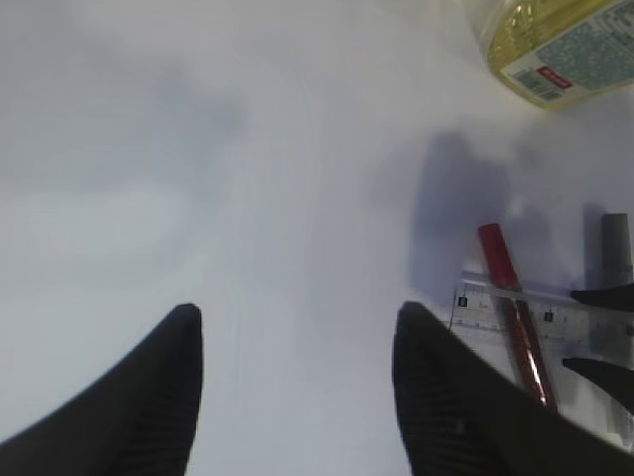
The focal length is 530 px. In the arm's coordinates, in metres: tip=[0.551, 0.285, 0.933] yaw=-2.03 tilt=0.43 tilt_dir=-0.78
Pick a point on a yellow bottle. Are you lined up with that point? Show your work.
Yellow bottle: pixel (564, 35)
Where the gripper would land: (250, 270)
Gap right in the image: about 0.137 m
Gap up in the image: about 0.113 m
Image right, in the arm's axes = (cos(yaw), sin(yaw)) = (cos(-2.03), sin(-2.03)) = (-0.443, -0.896)
Image up, in the arm's axes = (-sin(yaw), cos(yaw)) = (0.896, -0.443)
Move = gap right * image right + gap up * image up = 0.137 * (-0.443, -0.896) + 0.113 * (0.896, -0.443) = (0.041, -0.173) m
Goal = tip + move = (0.551, 0.285) + (0.041, -0.173) = (0.592, 0.112) m
Distance to move = sqrt(0.041^2 + (-0.173)^2) = 0.178 m
Lined up (within 0.02 m)? 0.178 >= 0.02, so no
